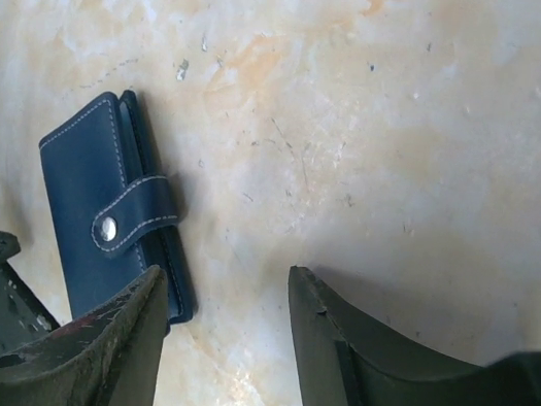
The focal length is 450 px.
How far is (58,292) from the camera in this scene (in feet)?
0.84

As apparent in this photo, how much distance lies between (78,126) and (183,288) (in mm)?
87

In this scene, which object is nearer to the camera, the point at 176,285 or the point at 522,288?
the point at 522,288

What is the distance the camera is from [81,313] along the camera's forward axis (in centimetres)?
20.8

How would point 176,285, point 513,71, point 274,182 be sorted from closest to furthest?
point 513,71 < point 274,182 < point 176,285

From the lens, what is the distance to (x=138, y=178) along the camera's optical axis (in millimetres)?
174

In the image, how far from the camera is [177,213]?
0.615 ft

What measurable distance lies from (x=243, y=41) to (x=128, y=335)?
0.371ft

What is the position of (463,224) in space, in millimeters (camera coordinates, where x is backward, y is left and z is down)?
(-122, -51, 6)

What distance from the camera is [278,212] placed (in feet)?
0.52

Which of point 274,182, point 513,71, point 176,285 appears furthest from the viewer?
point 176,285

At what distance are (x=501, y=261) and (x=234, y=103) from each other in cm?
10.2

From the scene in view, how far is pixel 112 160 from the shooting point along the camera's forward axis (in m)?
0.18

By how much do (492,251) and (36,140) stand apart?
0.817 ft

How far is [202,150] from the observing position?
178 mm

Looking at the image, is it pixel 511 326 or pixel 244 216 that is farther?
pixel 244 216

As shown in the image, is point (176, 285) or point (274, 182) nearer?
point (274, 182)

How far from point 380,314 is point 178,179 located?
0.10 metres

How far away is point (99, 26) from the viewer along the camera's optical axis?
215 mm

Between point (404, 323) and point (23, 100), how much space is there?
10.03 inches

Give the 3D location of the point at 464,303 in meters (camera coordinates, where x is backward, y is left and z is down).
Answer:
(-0.123, -0.052, 0.027)

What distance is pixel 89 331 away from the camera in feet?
0.28

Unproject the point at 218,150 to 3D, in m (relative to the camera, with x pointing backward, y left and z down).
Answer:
(-0.172, 0.020, -0.020)
